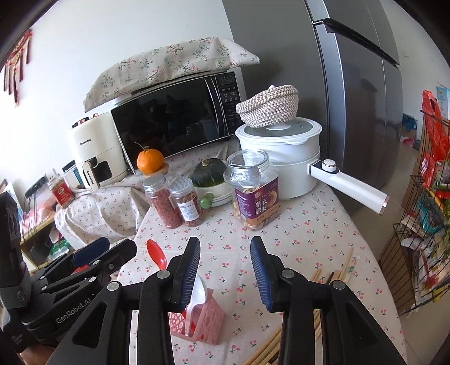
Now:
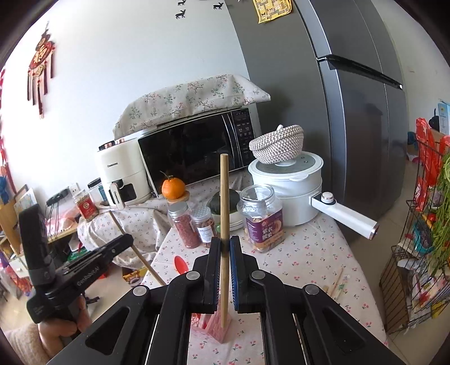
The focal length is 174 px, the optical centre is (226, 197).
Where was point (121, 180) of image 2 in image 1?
[95, 158]
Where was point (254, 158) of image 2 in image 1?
[241, 123]
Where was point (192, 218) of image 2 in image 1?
[171, 192]
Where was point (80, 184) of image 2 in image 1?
[57, 170]
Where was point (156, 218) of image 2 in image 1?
[134, 197]
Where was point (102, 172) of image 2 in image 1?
[76, 152]
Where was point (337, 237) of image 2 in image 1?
[339, 212]
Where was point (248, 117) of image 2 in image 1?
[234, 81]
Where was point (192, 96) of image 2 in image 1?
[171, 59]
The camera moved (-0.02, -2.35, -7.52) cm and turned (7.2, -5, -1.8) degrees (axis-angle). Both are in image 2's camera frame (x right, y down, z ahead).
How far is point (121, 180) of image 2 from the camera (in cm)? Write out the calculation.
Same point in image 1: (95, 158)
Lens distortion: too large to triangulate
Estimated depth ≈ 63.3 cm
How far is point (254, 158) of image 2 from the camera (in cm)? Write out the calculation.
Same point in image 1: (241, 123)
Lens distortion: too large to triangulate
Estimated depth ≈ 70.3 cm
